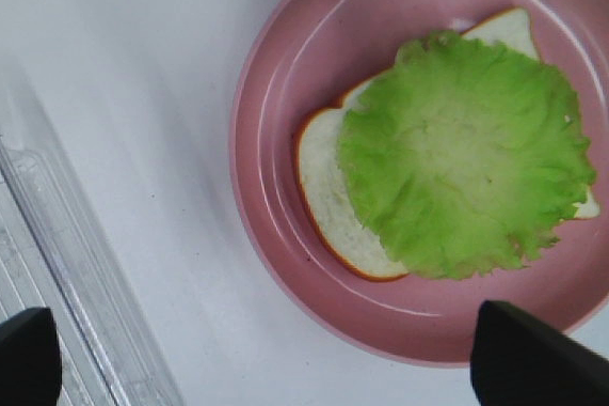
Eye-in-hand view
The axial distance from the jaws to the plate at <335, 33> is 18.0 centimeters.
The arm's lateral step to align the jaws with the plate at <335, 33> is 3.8 centimeters right.
